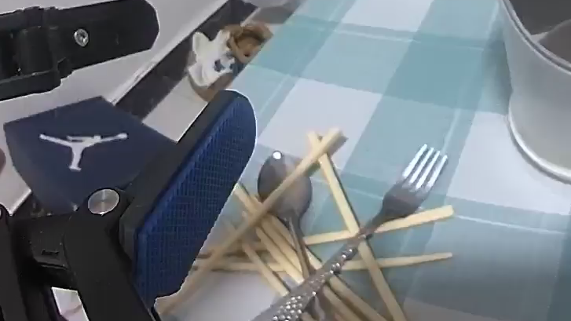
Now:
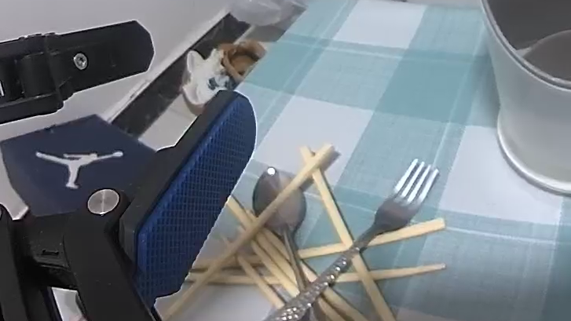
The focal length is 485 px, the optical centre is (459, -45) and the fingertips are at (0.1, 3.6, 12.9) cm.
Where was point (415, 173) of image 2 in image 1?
[424, 158]
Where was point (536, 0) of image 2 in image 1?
out of view
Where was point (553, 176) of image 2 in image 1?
[564, 164]
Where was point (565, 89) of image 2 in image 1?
out of view
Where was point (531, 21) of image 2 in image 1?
[547, 5]
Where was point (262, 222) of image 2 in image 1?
[267, 207]
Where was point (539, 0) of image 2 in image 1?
out of view
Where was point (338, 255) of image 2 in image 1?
[343, 242]
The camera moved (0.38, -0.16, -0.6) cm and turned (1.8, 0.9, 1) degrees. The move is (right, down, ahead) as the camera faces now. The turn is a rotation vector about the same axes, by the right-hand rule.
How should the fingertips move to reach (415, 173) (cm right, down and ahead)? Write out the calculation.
In image 1: (424, 158)
Lens distortion: too large to triangulate
Depth ≈ 28.9 cm
Right of the camera ≈ -2.9 cm
Down from the camera ≈ 14.0 cm
Offset = (right, down, depth) - fingertips = (-2.9, 14.0, 28.9) - (0.1, 3.6, 12.9) = (-3.0, 10.4, 16.0) cm
Would closing now pinch that exact spot? no
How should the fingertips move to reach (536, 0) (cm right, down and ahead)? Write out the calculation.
In image 1: out of view, so can't triangulate
Depth ≈ 25.7 cm
Right of the camera = (x - centre x) * depth / focal length = (536 - 459) * 25.7 / 485 = 4.1 cm
Down from the camera = (y - centre y) * depth / focal length = (0 - (-45)) * 25.7 / 485 = 2.4 cm
Offset = (right, down, depth) - fingertips = (4.1, 2.4, 25.7) - (0.1, 3.6, 12.9) = (4.0, -1.2, 12.8) cm
Would closing now pinch that exact spot? no
